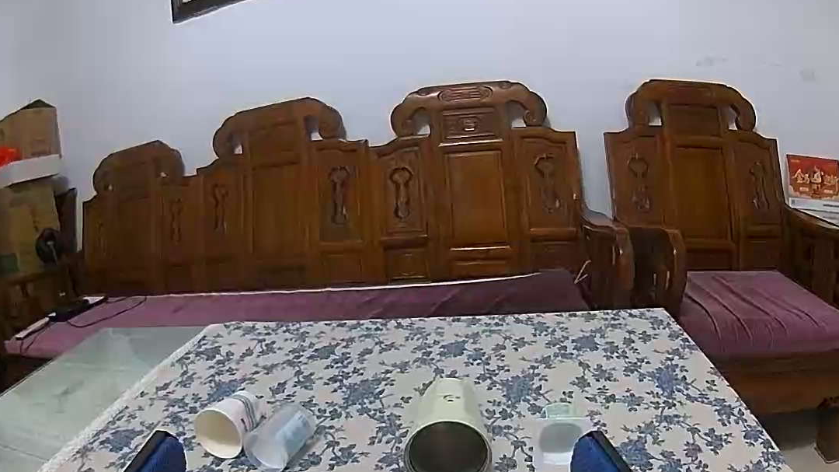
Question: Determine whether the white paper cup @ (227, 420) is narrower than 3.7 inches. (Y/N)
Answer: Y.

